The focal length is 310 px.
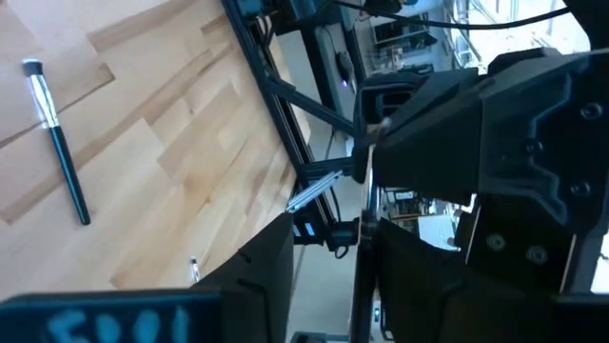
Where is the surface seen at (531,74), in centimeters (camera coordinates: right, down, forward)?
(6.8, -3.0, 9.2)

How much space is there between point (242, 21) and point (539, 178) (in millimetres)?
531

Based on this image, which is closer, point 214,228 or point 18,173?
point 18,173

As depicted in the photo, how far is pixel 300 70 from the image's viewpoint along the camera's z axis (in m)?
0.905

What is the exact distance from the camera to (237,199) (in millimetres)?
478

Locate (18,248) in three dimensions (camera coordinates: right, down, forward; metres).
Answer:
(-0.204, 0.052, 0.215)

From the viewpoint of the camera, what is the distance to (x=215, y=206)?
428mm

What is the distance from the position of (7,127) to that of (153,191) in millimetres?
134

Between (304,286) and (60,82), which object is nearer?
(60,82)

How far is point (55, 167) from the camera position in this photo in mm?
243

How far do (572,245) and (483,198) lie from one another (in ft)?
0.134

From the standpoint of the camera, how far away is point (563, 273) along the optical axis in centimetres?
13.7

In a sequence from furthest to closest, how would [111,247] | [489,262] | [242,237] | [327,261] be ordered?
1. [327,261]
2. [242,237]
3. [111,247]
4. [489,262]

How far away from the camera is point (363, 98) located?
0.633ft

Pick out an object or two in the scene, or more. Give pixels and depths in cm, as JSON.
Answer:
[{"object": "thin dark makeup brush", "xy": [373, 196], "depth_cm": 9.6}, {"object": "silver ferrule", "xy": [43, 101], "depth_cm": 24.0}]

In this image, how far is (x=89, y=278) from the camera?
25.8 cm

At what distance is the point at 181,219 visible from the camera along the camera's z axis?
36.3 centimetres

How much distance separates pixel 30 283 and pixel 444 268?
0.281m
